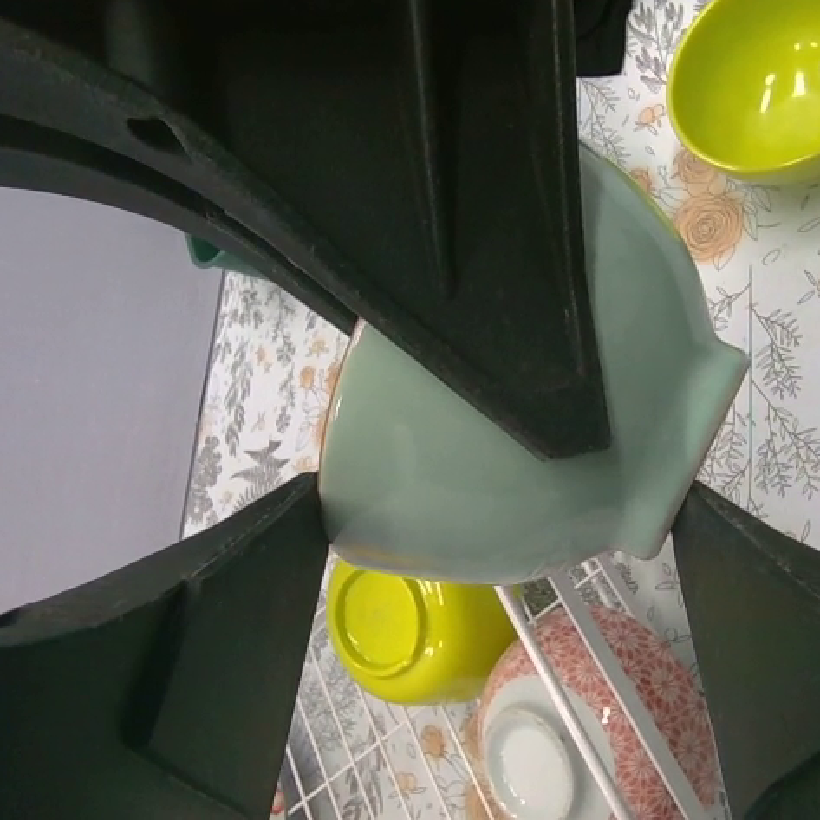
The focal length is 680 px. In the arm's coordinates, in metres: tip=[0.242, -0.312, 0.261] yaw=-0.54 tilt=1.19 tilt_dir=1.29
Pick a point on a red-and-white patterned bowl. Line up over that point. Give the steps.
Red-and-white patterned bowl: pixel (664, 682)
Spot straight below the gripper: (500, 492)
Gap right in the picture ≈ -0.028 m (measured parallel to the ground, though from here the point appears right of the landing spot)
Gap up in the picture ≈ -0.062 m
Picture right, in the arm's axes = (cos(yaw), sin(yaw)) = (cos(-0.54), sin(-0.54)) = (0.858, -0.514)
Picture up, in the arm's axes = (-sin(yaw), cos(yaw)) = (0.514, 0.858)
Move = gap right * picture right + gap up * picture up = -0.028 * (0.858, -0.514) + (-0.062) * (0.514, 0.858) = (-0.056, -0.039) m
New position = tip + move = (0.242, -0.312) + (-0.056, -0.039) = (0.186, -0.351) m
Length of the move = sqrt((-0.056)^2 + (-0.039)^2) = 0.068 m
Lined up before the move (within 0.02 m)? 0.068 >= 0.02, so no
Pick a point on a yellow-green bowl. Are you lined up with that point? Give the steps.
Yellow-green bowl: pixel (784, 73)
Spot straight below the gripper: (500, 492)
Gap right in the picture ≈ 0.040 m
Gap up in the picture ≈ 0.236 m
Picture right, in the arm's axes = (cos(yaw), sin(yaw)) = (cos(-0.54), sin(-0.54)) = (0.858, -0.514)
Picture up, in the arm's axes = (-sin(yaw), cos(yaw)) = (0.514, 0.858)
Move = gap right * picture right + gap up * picture up = 0.040 * (0.858, -0.514) + 0.236 * (0.514, 0.858) = (0.156, 0.182) m
New position = tip + move = (0.242, -0.312) + (0.156, 0.182) = (0.398, -0.130) m
Length of the move = sqrt(0.156^2 + 0.182^2) = 0.240 m
Lined up (within 0.02 m)? 0.240 >= 0.02, so no
